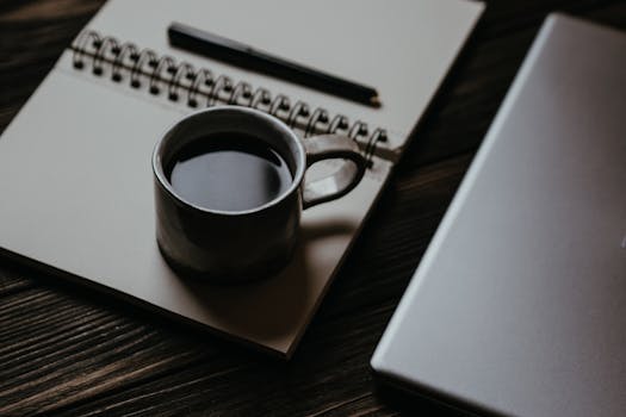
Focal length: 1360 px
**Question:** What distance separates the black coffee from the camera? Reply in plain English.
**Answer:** The camera is separated from the black coffee by 0.730 m.

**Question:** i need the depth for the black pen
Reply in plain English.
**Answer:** The black pen lies at roughly 0.846 m from the camera.

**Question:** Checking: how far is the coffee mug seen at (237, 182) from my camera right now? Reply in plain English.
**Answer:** Looking through the camera, the coffee mug seen at (237, 182) is about 0.725 m away.

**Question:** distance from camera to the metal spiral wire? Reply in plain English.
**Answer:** The metal spiral wire appears at a camera distance of 0.836 m.

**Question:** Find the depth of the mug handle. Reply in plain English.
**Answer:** The mug handle lies at roughly 0.766 m from the camera.

